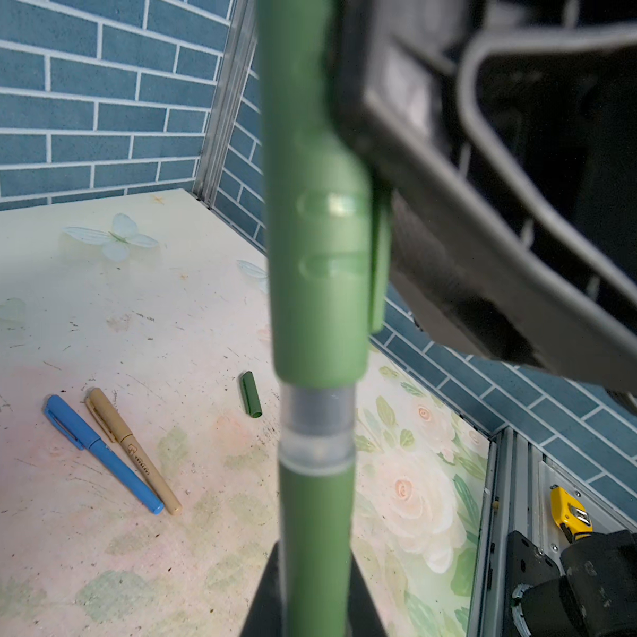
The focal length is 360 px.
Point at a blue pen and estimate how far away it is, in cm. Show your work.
Location: (65, 419)
Opposite edges: (46, 401), (160, 511)
Size in the image = √((160 − 46)² + (511 − 401)²) = 158 px
True size ≈ 13.4 cm
Distance from the camera = focal length × true size / size in the image = 360 × 13.4 / 158 = 30.5 cm
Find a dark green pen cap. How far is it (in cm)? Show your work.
Location: (249, 390)
Opposite edges: (244, 373), (255, 417)
Size in the image = √((255 − 244)² + (417 − 373)²) = 45 px
True size ≈ 5.3 cm
Distance from the camera = focal length × true size / size in the image = 360 × 5.3 / 45 = 42.4 cm
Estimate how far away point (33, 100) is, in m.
0.404
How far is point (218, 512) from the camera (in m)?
0.324
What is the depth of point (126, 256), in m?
0.482
